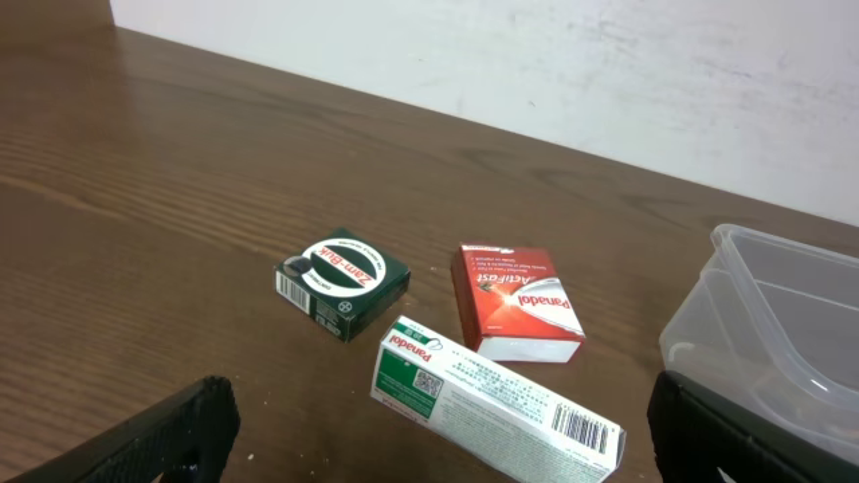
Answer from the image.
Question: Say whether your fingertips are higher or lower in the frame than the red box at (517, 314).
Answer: Lower

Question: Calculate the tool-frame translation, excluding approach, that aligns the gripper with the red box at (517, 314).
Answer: Right 54 millimetres / down 94 millimetres

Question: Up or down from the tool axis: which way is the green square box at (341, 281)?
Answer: Down

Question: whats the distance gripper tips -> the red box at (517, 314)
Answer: 195 millimetres

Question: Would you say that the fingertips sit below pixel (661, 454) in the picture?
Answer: No

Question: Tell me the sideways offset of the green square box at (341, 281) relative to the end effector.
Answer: Left 58 millimetres

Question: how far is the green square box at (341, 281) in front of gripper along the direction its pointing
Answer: 169 millimetres

